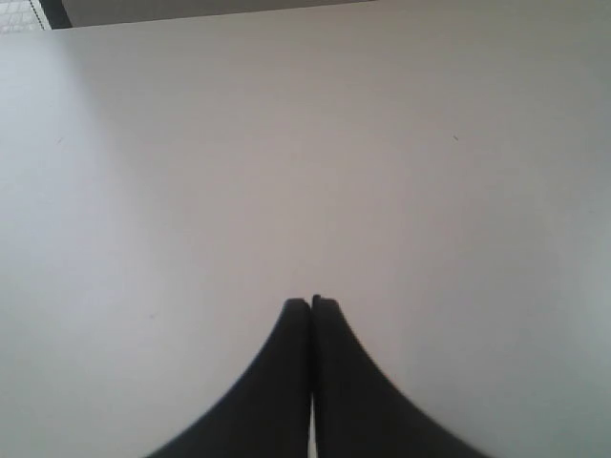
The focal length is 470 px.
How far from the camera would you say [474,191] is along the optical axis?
0.348 m

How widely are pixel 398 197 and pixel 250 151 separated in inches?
5.46

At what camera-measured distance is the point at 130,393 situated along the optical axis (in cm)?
24.8

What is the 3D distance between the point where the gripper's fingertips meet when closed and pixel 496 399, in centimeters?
15.6

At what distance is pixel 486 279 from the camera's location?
0.286 m

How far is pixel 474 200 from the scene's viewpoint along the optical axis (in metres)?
0.340

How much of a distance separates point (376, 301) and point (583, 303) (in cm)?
11.5

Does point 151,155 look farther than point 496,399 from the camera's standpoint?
Yes

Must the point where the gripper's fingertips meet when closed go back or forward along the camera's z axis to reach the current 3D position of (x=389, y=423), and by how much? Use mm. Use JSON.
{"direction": "back", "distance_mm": 53}

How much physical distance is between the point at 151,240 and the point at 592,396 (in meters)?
0.277

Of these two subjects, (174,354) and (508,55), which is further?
(508,55)

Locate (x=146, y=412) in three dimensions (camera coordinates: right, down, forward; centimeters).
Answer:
(-7.9, 10.3, 23.9)

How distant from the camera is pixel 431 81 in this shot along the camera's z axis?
47.7 centimetres

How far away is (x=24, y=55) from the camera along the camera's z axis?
0.601 m

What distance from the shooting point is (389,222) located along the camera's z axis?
1.082 feet

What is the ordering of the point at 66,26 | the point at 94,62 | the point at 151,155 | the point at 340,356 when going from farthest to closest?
the point at 66,26, the point at 94,62, the point at 151,155, the point at 340,356

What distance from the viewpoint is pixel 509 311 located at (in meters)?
0.267

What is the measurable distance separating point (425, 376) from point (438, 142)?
21.8 centimetres

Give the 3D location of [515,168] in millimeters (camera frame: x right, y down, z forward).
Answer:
(163, -30, 365)

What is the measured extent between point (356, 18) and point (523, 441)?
0.532m

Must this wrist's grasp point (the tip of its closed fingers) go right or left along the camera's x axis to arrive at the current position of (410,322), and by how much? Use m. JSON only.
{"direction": "right", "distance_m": 0.058}

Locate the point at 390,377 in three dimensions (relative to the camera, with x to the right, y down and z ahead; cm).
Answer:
(4.5, 8.7, 24.2)

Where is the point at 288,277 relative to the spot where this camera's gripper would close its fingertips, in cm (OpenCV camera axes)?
(-1.1, 1.2, 17.8)

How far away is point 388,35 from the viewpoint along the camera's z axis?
56.5cm

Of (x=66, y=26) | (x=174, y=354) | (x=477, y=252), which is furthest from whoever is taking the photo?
(x=66, y=26)

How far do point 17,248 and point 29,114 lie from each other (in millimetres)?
212

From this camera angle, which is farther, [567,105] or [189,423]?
[567,105]
